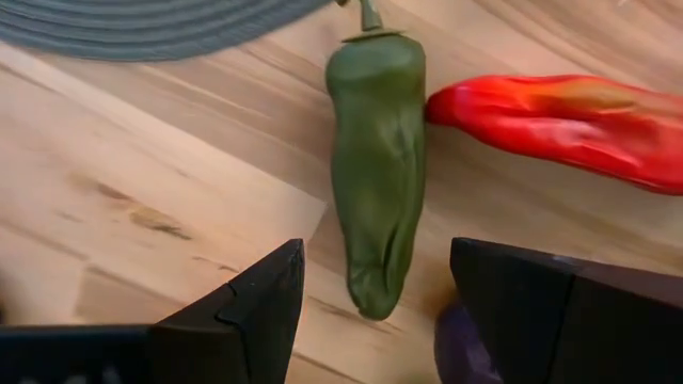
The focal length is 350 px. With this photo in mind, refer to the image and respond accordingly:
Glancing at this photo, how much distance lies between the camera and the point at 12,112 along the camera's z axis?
0.164m

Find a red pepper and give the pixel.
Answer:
(555, 112)

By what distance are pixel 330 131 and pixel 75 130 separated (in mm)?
125

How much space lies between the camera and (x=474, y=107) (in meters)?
0.125

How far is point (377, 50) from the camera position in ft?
0.384

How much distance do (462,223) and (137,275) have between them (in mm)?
173

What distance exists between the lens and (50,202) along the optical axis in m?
0.176

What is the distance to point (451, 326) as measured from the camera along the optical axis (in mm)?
155

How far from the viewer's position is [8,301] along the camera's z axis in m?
0.197

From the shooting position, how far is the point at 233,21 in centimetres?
14.4

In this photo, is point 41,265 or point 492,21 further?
point 41,265

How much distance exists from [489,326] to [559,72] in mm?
110

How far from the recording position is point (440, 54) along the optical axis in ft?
0.470

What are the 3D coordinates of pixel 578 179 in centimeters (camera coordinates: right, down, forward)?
(10.3, -0.6, 15.1)

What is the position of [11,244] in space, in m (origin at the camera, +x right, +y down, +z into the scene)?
(-0.181, 0.028, 0.185)

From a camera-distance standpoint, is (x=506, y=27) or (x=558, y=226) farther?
(x=558, y=226)

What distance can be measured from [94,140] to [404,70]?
152mm
